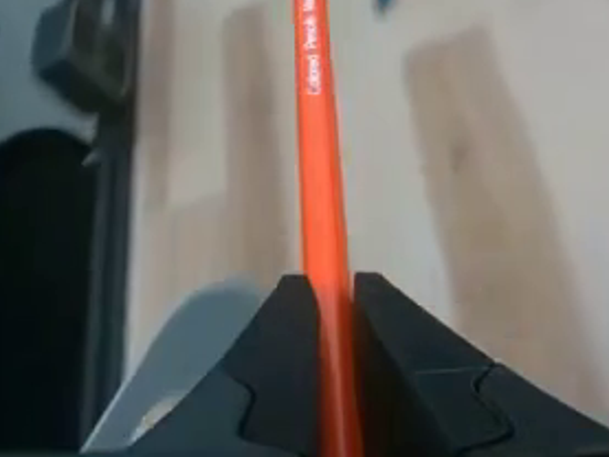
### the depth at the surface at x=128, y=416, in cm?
19.9 cm

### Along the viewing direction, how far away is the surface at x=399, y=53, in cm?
31.2 cm

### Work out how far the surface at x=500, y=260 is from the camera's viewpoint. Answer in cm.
25.1 cm

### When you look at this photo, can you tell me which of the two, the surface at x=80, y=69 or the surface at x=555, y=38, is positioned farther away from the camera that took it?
the surface at x=80, y=69

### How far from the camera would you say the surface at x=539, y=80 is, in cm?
27.4 cm

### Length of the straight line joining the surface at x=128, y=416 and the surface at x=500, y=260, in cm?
13.4 cm

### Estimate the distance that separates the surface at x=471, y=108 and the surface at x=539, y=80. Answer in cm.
2.7 cm

